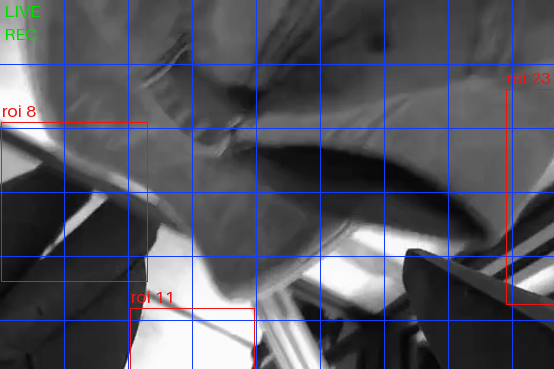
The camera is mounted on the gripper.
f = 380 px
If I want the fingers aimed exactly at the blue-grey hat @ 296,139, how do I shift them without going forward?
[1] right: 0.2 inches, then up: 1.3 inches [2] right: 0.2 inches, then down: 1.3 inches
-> 1
